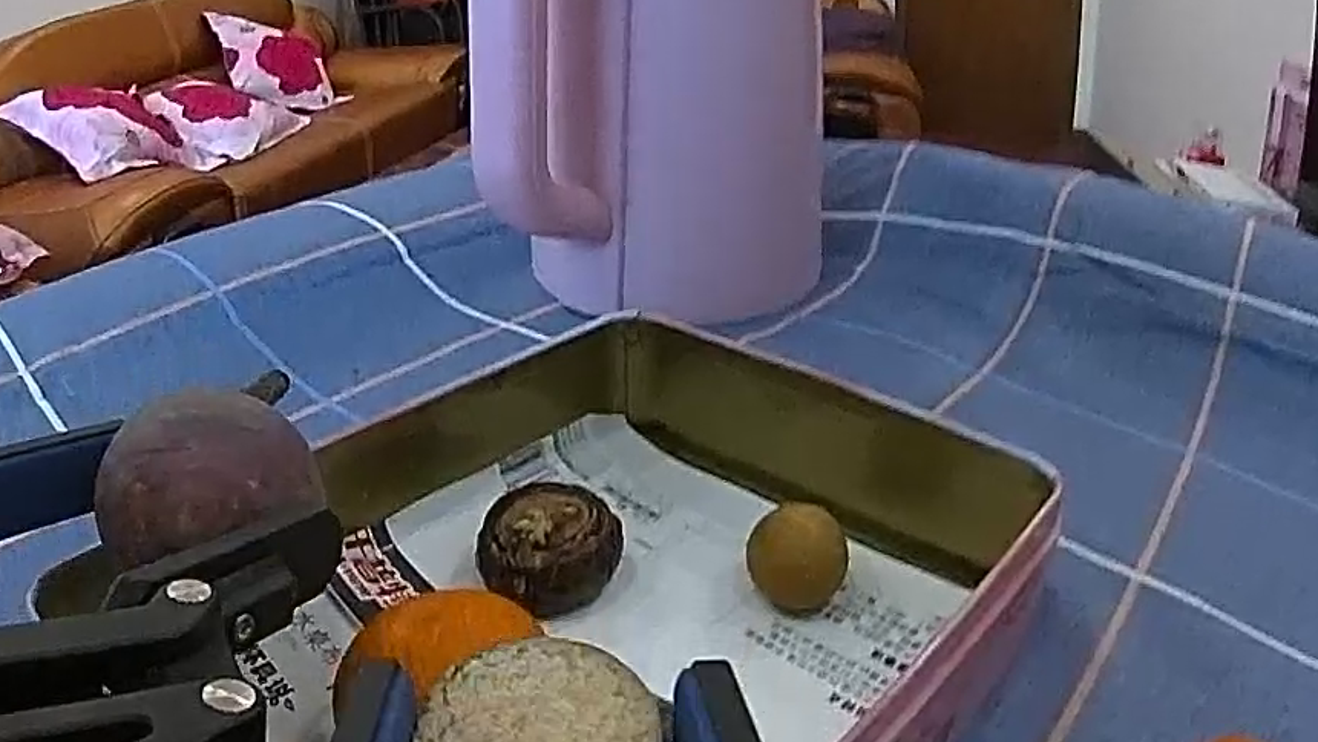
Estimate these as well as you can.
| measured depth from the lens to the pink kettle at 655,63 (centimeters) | 34.3 |
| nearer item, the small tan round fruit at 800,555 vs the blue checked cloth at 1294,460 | small tan round fruit |
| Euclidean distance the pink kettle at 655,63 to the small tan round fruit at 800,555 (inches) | 8.3 |
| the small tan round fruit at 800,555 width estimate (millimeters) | 27 |
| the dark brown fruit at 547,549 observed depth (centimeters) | 23.4 |
